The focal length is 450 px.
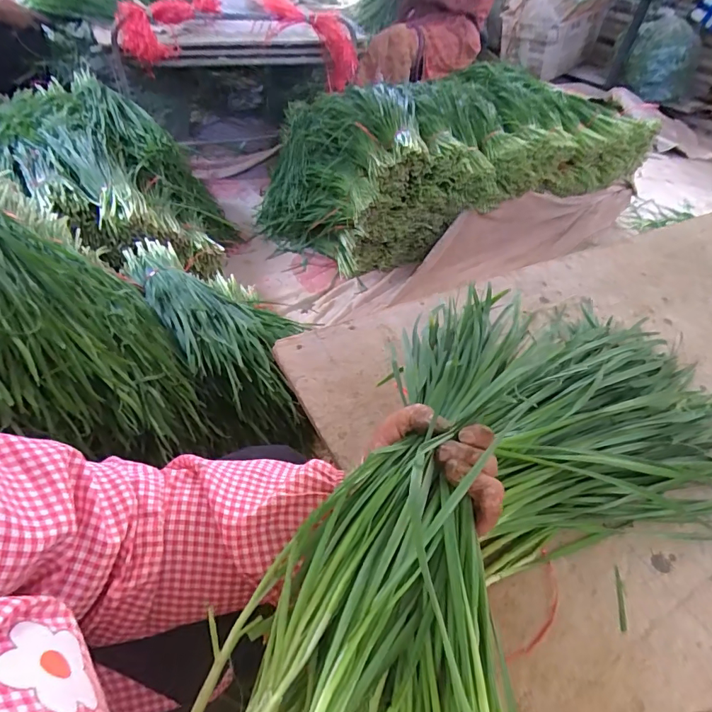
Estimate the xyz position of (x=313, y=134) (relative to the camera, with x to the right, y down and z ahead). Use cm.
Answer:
(-12.2, -62.9, 128.2)

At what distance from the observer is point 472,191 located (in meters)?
1.249

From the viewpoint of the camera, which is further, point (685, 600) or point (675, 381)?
point (675, 381)

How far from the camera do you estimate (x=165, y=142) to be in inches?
47.24

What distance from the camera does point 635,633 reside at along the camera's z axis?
1.220ft

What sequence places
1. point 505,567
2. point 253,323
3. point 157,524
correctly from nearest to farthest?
point 157,524 → point 505,567 → point 253,323

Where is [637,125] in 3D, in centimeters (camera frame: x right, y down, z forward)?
(83.2, -68.1, 132.5)

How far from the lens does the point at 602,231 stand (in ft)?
5.237

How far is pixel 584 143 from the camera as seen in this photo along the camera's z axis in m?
1.326

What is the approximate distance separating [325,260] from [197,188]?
1.410ft

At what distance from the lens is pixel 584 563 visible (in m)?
0.406

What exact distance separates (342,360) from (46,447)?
34.6 cm

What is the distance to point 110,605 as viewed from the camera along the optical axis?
0.277 metres

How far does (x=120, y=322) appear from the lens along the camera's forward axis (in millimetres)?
678

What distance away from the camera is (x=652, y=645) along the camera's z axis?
1.203ft

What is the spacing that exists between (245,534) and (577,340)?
461mm

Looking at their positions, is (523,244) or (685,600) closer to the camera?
(685,600)

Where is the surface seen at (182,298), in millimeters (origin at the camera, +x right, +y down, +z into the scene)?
(-326, -108, 849)

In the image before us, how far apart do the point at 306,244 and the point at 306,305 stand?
26.4cm

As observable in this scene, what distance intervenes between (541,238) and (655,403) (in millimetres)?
1027

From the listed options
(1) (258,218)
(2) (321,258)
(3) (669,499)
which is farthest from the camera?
(1) (258,218)

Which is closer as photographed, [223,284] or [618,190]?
[223,284]

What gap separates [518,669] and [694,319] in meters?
0.606
